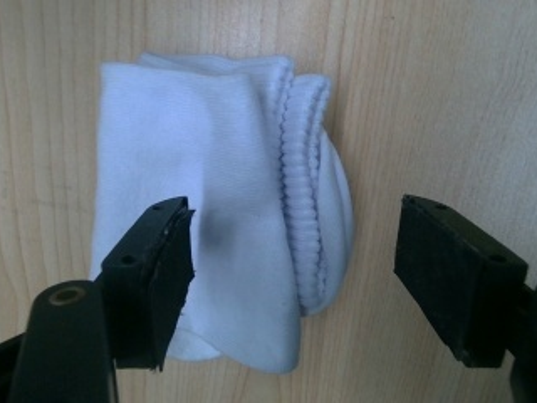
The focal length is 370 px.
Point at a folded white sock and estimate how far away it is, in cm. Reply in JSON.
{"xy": [227, 210], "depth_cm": 11.0}
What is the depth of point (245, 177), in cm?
10.6
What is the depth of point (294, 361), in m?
0.12
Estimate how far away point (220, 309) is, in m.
0.12
